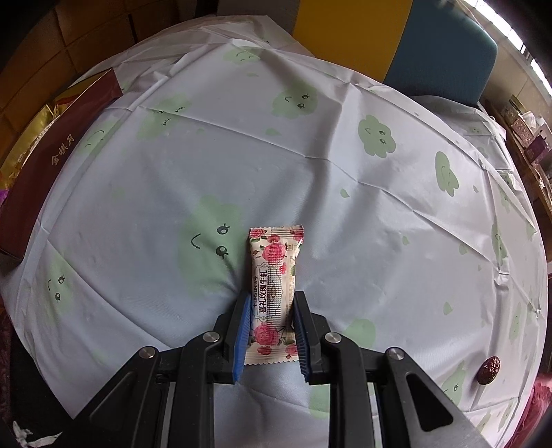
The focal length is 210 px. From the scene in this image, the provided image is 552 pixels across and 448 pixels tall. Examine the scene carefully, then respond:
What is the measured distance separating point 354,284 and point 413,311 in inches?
2.17

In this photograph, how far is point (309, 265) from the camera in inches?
5.03

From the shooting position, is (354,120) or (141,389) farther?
(354,120)

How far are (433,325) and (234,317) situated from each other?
0.483 ft

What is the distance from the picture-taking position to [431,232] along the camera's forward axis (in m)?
0.144

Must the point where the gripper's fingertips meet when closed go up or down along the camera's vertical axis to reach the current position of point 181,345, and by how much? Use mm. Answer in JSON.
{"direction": "down", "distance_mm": 24}

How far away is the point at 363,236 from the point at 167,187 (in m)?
0.145

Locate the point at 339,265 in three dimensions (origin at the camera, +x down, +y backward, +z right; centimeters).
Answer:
(1.6, -12.9, 4.3)

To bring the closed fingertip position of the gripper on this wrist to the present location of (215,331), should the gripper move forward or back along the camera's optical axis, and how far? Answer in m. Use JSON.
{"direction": "back", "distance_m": 0.045}

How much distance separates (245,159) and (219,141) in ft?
0.101

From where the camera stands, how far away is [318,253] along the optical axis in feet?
0.429

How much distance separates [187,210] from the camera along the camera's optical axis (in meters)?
0.134

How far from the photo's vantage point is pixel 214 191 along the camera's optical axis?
0.141 metres

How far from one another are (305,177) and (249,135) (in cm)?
6.2

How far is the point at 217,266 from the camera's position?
4.85 inches

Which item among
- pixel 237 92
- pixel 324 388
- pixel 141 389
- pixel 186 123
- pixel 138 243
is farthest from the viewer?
pixel 237 92

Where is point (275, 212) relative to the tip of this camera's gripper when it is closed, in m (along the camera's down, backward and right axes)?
(-0.055, -0.009, 0.001)

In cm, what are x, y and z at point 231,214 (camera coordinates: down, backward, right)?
(-1.7, -13.6, -2.6)

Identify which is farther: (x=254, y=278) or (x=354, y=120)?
(x=354, y=120)

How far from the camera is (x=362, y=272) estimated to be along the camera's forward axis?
0.129 m

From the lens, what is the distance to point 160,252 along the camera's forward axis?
0.403 feet

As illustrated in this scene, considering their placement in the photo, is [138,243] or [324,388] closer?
[324,388]

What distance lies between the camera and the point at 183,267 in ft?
0.397

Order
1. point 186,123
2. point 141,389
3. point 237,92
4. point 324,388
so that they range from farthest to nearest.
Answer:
point 237,92 > point 186,123 > point 324,388 > point 141,389

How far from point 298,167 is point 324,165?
2.1cm

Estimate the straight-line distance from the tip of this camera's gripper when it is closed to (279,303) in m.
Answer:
0.018

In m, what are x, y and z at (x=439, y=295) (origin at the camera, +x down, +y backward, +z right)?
(0.045, -0.126, 0.134)
